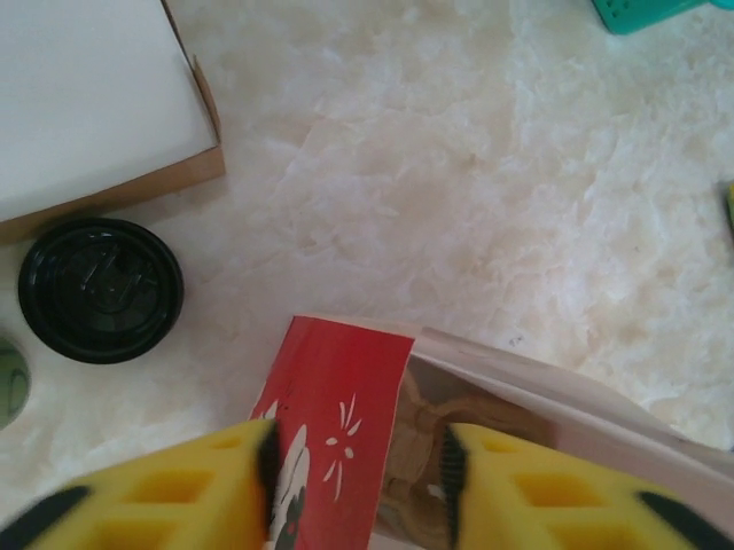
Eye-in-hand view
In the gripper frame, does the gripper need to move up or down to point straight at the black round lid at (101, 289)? down
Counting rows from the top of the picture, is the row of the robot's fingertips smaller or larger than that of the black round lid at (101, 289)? larger
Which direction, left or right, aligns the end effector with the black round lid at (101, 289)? left
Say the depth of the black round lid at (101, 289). around 28.3 centimeters
